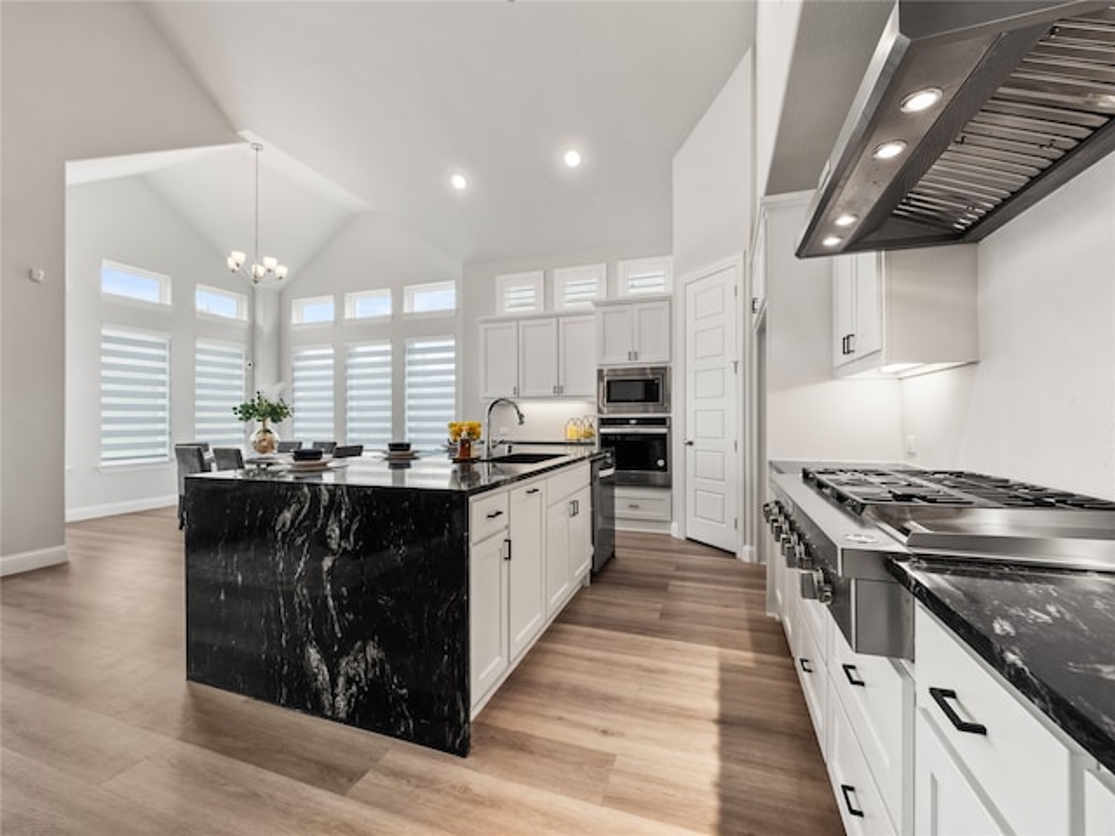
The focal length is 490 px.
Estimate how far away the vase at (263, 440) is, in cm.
419.5
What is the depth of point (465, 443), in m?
2.846
